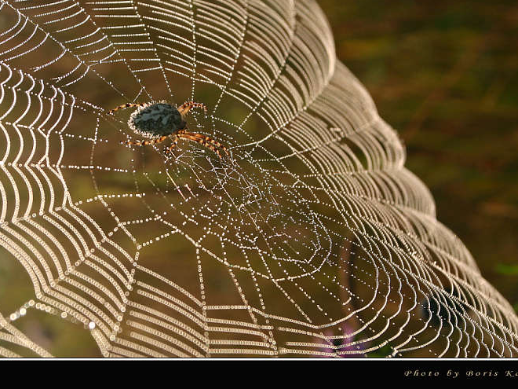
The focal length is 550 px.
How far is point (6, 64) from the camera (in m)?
0.100
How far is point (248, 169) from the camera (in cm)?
10.5
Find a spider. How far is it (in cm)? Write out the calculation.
Position in the image: (165, 124)
Opposite edges: (109, 111), (225, 148)
Size in pixels = √((225 − 109)² + (148 − 111)²) = 122 px
Physical size ≈ 2.2 cm
Depth = focal length × physical size ÷ size in pixels = 550 × 2.2 ÷ 122 = 9.9 cm
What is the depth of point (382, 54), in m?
0.125
